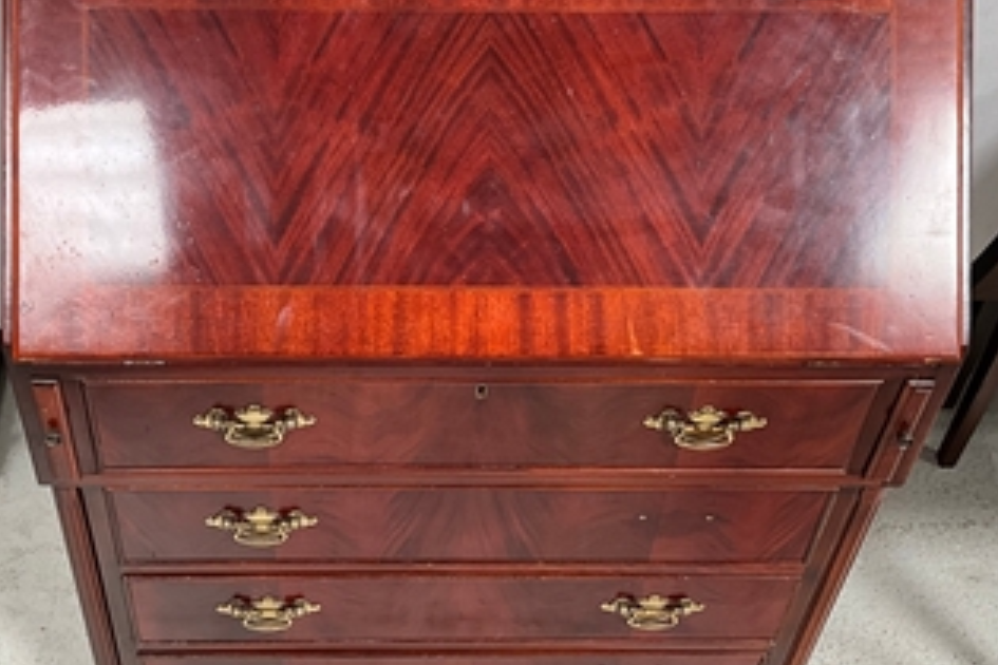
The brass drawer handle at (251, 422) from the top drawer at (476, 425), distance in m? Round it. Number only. 0.2
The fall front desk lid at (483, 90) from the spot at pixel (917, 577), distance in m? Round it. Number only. 1.0
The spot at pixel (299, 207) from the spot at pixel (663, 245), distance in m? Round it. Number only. 0.3
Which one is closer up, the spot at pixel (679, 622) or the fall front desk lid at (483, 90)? fall front desk lid at (483, 90)
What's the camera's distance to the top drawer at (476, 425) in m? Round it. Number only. 1.8
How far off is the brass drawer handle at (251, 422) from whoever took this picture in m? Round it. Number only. 1.7
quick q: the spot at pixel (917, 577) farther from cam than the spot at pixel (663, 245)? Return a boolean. true
